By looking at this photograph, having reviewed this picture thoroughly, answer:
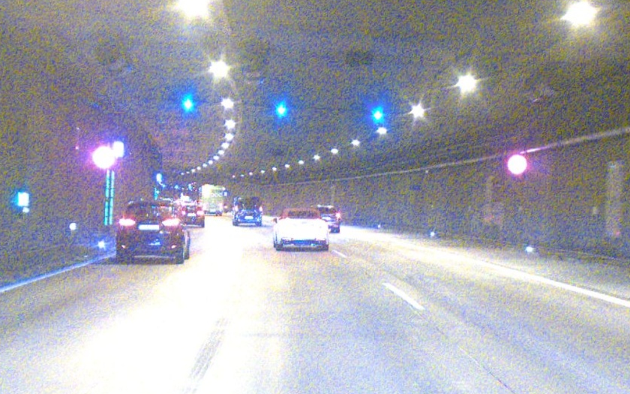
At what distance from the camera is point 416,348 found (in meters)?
13.2

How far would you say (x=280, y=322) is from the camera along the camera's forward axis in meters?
16.0

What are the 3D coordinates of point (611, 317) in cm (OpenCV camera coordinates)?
(429, 165, 1733)

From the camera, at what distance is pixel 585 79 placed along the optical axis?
37677 millimetres

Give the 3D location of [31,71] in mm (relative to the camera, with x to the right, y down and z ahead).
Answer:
(-7269, -3062, 31344)

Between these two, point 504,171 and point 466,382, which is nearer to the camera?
point 466,382

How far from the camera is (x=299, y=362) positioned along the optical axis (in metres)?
12.0

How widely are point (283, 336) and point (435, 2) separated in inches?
361

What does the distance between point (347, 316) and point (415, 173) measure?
56547 millimetres

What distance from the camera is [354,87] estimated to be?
41.4m

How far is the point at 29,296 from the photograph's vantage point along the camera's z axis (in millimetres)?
20204

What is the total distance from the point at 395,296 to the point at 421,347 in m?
7.22

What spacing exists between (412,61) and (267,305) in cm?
1845

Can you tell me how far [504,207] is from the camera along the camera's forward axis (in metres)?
49.3

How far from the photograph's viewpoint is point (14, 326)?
15178mm

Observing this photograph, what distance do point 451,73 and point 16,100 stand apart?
13574mm

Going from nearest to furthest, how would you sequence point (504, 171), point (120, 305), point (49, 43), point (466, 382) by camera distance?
1. point (466, 382)
2. point (120, 305)
3. point (49, 43)
4. point (504, 171)

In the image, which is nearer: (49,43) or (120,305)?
(120,305)

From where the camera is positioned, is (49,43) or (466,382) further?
(49,43)

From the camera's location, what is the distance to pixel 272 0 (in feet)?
73.0

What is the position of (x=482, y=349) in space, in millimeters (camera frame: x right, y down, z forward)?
(1848, 1600, 13298)

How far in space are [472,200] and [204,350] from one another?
1733 inches

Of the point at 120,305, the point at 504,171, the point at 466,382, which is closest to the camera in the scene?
the point at 466,382
